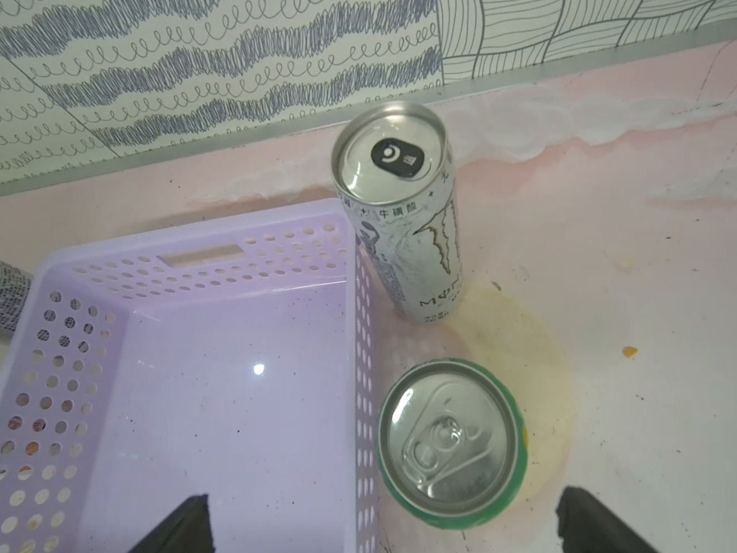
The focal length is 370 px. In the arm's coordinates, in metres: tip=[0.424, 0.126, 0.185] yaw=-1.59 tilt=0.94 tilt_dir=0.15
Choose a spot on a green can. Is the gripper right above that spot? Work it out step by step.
Green can: pixel (451, 441)
Spot straight below the gripper: (414, 508)
Offset right in the image ≈ 0.015 m
Offset up in the image ≈ 0.022 m
Image right, in the arm's axes = (cos(yaw), sin(yaw)) = (cos(-1.59), sin(-1.59)) = (-0.019, -1.000)
Image up, in the arm's axes = (-sin(yaw), cos(yaw)) = (1.000, -0.019)
Move = offset right · image right + offset up · image up = 0.015 · (-0.019, -1.000) + 0.022 · (1.000, -0.019) = (0.022, -0.015) m
New position = tip + move = (0.424, 0.126) + (0.022, -0.015) = (0.446, 0.111) m
Distance to move = √(0.022² + (-0.015)²) = 0.027 m
Lined up (within 0.02 m)? 0.027 ≥ 0.02, so no
